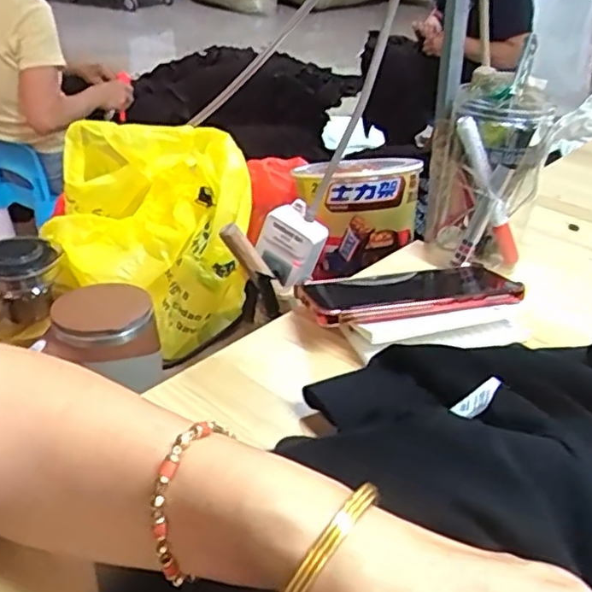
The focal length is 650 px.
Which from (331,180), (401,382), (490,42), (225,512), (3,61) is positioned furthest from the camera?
(490,42)

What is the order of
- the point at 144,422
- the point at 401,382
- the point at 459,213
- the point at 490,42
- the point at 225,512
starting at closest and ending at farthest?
the point at 225,512 < the point at 144,422 < the point at 401,382 < the point at 459,213 < the point at 490,42

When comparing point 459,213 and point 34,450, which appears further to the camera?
point 459,213

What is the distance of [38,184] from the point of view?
1.71 metres

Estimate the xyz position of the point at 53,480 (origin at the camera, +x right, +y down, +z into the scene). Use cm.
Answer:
(-9.8, 7.5, 26.5)

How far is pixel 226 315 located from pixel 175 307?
0.308 ft

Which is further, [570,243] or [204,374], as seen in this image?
[570,243]

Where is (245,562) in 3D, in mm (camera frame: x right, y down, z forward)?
(-18, 96, 232)

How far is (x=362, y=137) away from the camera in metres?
2.31

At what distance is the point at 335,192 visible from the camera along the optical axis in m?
0.69

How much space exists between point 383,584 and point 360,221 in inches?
20.75

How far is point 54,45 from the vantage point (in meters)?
1.48

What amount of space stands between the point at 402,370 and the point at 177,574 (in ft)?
0.67

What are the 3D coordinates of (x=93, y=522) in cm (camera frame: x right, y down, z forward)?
(-8.0, 9.0, 25.9)

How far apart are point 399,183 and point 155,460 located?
0.51 metres

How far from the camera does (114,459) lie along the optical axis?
0.842 ft

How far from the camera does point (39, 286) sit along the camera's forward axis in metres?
0.69

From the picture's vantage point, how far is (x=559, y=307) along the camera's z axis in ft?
1.72

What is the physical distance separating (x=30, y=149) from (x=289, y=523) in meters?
1.63

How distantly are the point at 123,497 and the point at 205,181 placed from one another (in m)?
0.49

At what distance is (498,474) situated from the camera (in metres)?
0.26

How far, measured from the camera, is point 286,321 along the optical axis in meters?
0.51

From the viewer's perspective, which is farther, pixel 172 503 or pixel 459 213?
pixel 459 213
